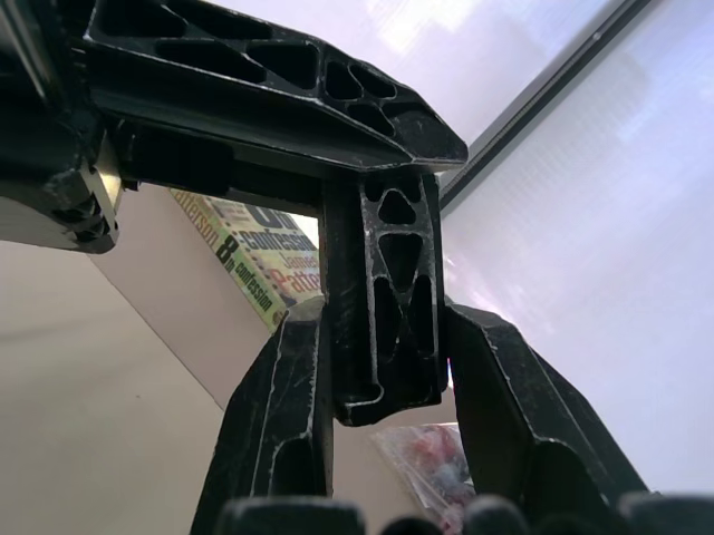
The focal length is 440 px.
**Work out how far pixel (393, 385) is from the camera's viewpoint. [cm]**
9.1 cm

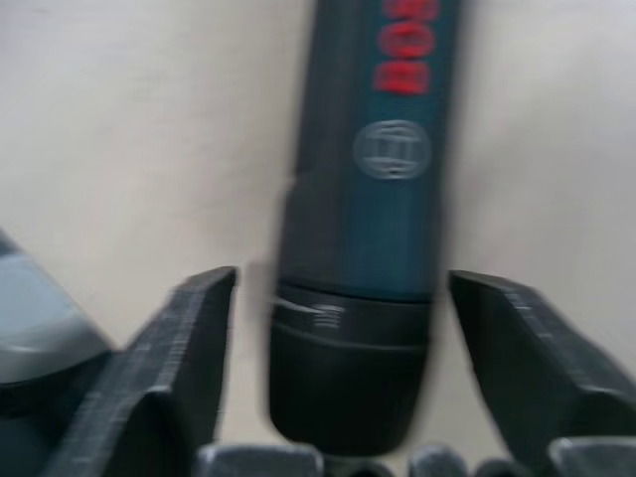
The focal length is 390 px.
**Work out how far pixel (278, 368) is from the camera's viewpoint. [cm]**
8.1 cm

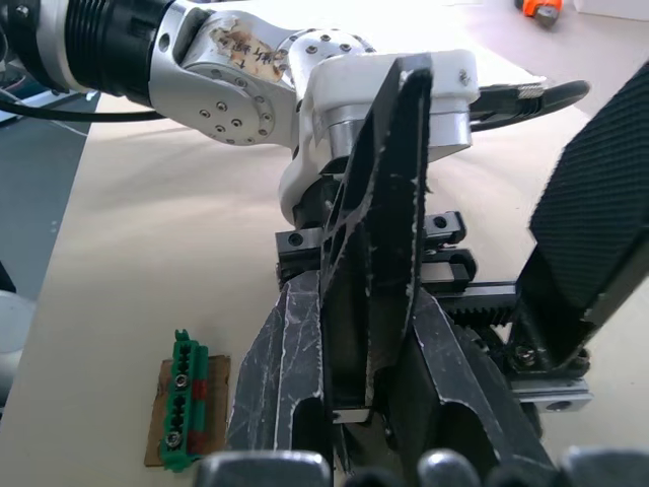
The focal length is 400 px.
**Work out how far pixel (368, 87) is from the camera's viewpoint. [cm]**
11.3 cm

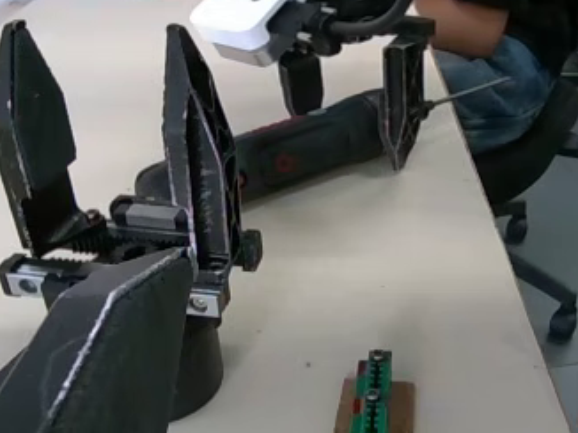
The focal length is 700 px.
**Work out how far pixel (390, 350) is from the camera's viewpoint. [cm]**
28.5 cm

